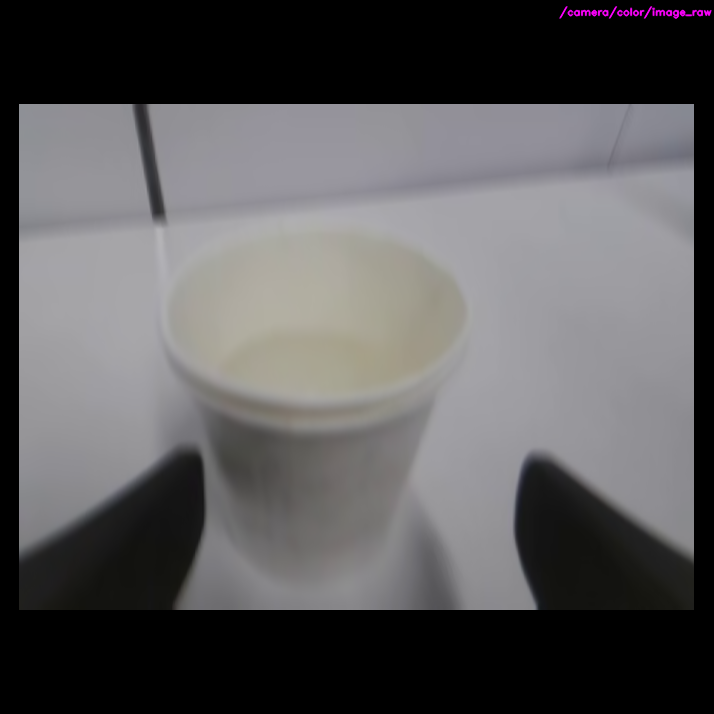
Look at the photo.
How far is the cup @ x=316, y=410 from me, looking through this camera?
3.5 inches

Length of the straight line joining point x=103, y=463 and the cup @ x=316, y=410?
4.7 inches

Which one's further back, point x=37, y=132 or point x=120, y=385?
Point x=37, y=132

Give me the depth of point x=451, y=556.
6.2 inches

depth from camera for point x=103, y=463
6.9 inches

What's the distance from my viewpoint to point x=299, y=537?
4.9 inches

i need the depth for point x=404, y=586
5.9 inches

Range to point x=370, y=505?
4.9 inches

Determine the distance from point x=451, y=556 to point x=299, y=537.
2.2 inches

